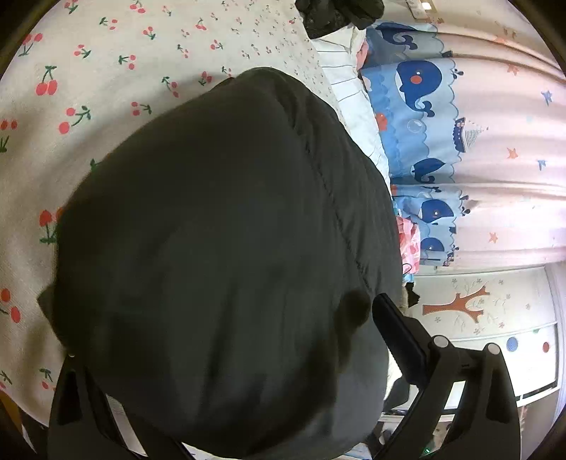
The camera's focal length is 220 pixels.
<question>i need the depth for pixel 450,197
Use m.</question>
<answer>0.944 metres</answer>
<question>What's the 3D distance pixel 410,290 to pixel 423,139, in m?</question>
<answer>1.292 metres</answer>
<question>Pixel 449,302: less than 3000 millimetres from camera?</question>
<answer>Yes</answer>
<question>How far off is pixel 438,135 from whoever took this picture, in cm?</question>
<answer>82.5 centimetres</answer>
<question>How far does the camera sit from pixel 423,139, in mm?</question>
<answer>884 millimetres</answer>
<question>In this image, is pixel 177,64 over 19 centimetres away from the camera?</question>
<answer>No</answer>
